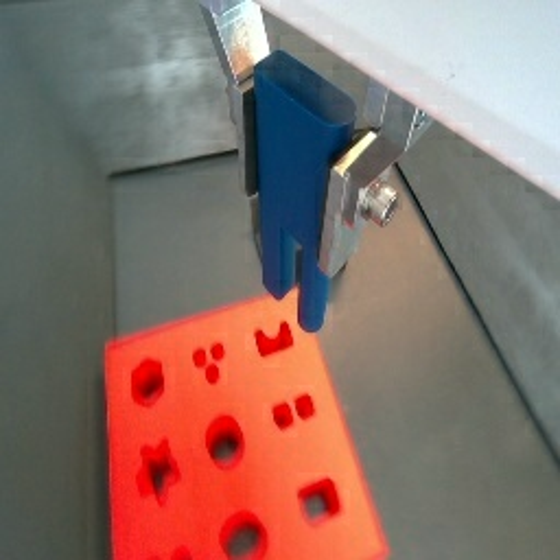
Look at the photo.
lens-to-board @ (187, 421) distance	35 cm
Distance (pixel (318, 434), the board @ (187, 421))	13 cm
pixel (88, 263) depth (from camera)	44 cm
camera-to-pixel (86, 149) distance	53 cm
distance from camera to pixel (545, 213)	46 cm
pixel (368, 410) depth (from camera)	42 cm
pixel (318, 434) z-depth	35 cm
